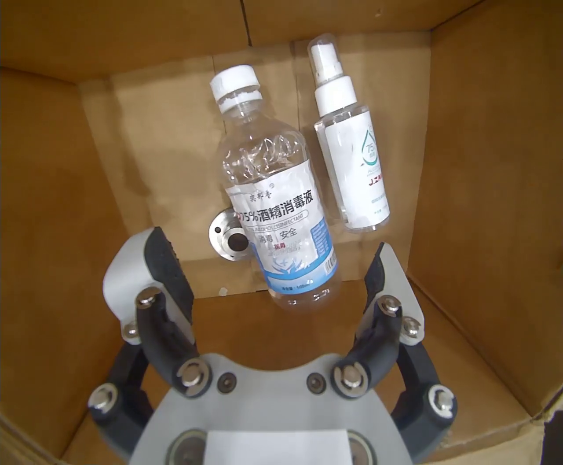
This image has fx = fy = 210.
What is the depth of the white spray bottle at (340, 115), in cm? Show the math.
Real span ≈ 15.0 cm
Opposite edges: (318, 38), (374, 230)
Apparent span = √((374 − 318)² + (230 − 38)²) = 200 px
Distance = focal length × real span ÷ apparent span = 210 × 15.0 ÷ 200 = 15.8 cm
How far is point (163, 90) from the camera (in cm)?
16.3
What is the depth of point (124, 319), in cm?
8.1
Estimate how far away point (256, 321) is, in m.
0.206
